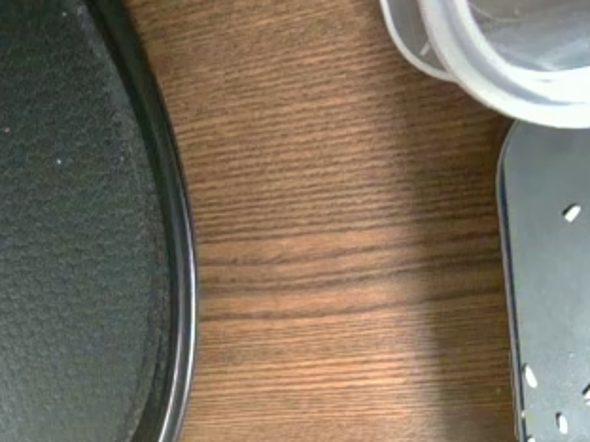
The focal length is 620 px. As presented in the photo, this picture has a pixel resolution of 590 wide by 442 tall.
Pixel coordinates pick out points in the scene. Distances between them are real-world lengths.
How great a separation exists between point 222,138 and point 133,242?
4.6 cm

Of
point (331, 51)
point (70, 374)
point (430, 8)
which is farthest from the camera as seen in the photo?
point (70, 374)

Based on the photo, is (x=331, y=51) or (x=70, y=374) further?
(x=70, y=374)

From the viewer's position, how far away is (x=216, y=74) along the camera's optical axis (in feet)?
0.62

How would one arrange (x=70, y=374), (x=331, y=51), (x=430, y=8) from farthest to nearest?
(x=70, y=374), (x=331, y=51), (x=430, y=8)

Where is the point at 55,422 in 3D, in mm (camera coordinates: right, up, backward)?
(-93, -78, -225)

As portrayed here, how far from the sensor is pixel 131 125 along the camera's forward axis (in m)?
0.19

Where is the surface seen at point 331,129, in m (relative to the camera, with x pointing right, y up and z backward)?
(0.010, 0.027, -0.190)

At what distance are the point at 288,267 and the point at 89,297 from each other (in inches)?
2.79

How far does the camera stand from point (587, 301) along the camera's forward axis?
0.20 metres

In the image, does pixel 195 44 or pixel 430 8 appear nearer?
pixel 430 8

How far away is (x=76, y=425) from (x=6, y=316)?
0.05 m

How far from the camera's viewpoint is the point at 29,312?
8.36 inches

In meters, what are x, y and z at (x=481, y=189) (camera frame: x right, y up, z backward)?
(0.054, 0.009, -0.191)

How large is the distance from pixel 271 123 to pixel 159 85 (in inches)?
1.44

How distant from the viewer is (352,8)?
0.18 m

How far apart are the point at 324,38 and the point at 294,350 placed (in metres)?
0.10

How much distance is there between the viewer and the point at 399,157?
0.624 ft

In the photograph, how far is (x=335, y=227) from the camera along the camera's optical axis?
0.649 ft

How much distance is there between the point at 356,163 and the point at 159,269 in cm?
7.3

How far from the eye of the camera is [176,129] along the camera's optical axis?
0.19 meters

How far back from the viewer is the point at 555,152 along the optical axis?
7.22 inches

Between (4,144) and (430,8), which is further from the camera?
(4,144)
